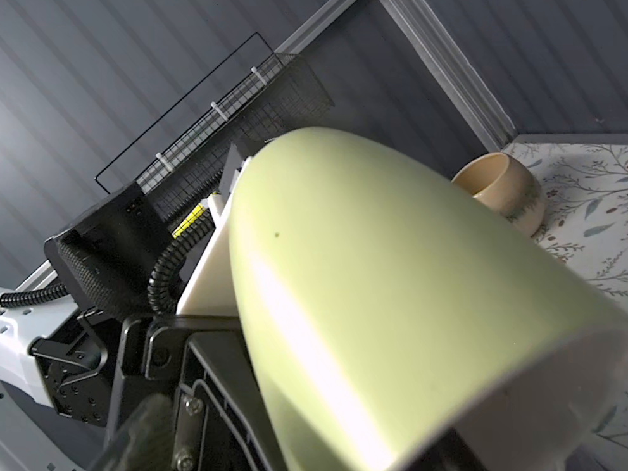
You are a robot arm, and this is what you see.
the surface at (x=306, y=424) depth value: 0.094 m.
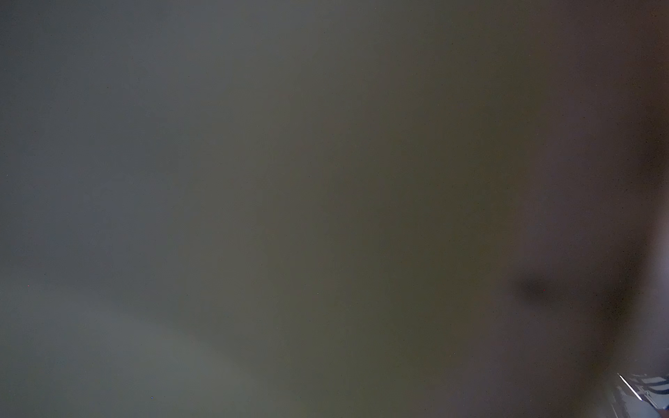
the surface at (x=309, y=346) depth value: 0.089 m.
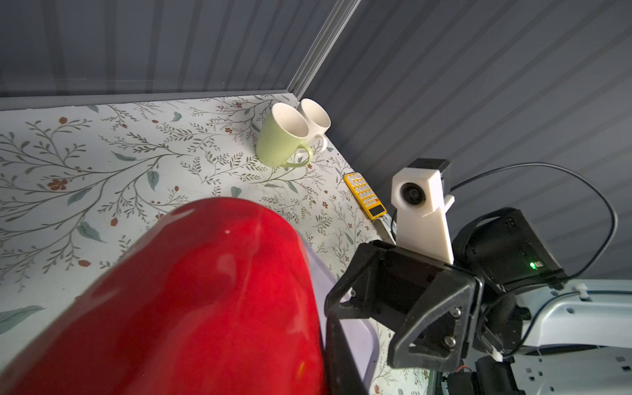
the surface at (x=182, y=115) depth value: 0.407 m.
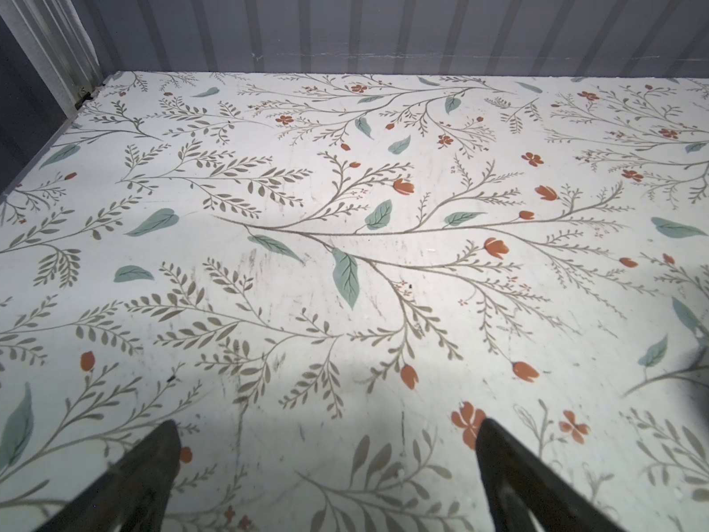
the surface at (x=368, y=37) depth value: 0.345 m.
